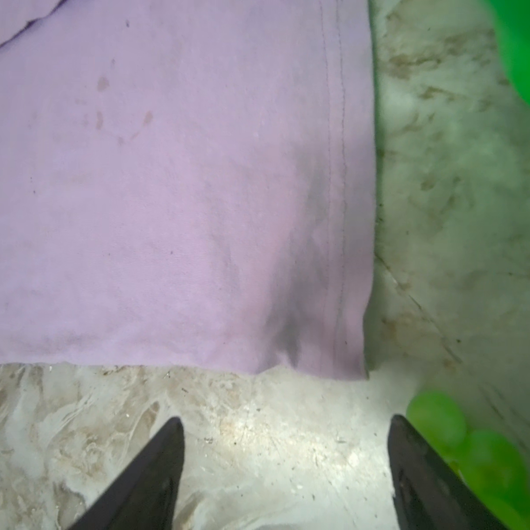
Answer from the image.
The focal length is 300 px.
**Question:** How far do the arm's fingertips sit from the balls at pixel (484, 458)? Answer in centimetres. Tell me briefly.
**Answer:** approx 6.3 cm

